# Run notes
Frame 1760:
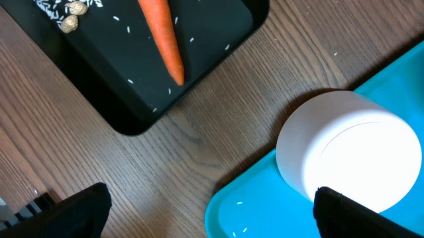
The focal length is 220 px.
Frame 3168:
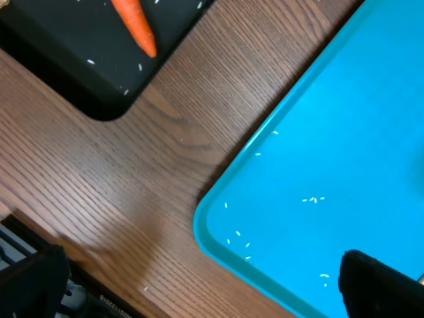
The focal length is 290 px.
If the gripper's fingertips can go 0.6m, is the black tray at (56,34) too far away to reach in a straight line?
no
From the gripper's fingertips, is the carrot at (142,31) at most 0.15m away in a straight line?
no
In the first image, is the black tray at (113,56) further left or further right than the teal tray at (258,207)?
left
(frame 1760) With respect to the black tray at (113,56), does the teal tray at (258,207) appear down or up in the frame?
down
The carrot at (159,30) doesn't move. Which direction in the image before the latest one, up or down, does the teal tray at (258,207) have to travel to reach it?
up
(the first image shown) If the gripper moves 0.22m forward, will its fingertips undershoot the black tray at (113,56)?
no
